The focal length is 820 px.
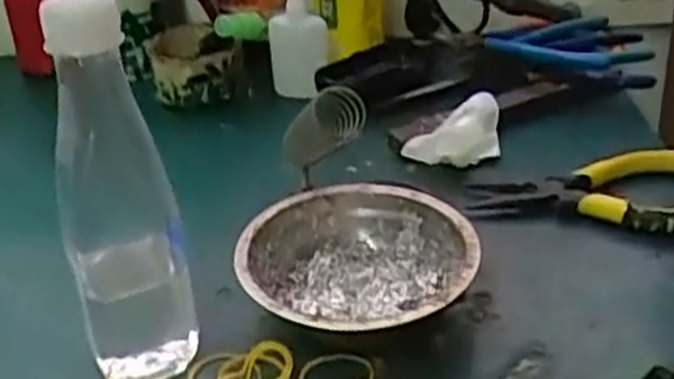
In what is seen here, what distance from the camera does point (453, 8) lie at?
62.8 cm

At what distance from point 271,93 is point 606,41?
258 millimetres

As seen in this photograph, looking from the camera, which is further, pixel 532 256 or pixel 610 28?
pixel 610 28

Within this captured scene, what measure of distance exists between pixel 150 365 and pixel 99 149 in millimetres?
122

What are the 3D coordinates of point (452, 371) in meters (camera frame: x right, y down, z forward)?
(0.058, 0.092, 0.420)

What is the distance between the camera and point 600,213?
0.483 meters

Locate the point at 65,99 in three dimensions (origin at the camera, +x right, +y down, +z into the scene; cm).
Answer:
(-11.7, -3.9, 35.3)

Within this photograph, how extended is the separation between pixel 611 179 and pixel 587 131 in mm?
96

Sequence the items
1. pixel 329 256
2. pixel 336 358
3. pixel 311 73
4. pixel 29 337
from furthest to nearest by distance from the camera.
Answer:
pixel 29 337 > pixel 311 73 > pixel 329 256 > pixel 336 358

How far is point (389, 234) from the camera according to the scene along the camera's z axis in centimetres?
47.4

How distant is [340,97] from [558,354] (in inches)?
6.87

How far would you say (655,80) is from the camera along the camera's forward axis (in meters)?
0.527

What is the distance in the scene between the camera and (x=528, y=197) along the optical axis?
49.6 cm

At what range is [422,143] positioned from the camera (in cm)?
53.0

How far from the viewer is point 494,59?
558 mm

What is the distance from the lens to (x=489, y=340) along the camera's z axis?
42.8 centimetres

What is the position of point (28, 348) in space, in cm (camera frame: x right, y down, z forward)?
(-30.9, 15.9, 82.0)

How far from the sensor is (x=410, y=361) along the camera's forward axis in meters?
0.419

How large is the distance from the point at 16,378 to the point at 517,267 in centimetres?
59.1

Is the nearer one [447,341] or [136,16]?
[447,341]

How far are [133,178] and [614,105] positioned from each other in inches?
13.02

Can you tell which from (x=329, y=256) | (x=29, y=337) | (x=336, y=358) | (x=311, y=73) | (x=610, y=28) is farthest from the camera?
(x=29, y=337)

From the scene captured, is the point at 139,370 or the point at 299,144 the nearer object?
the point at 139,370
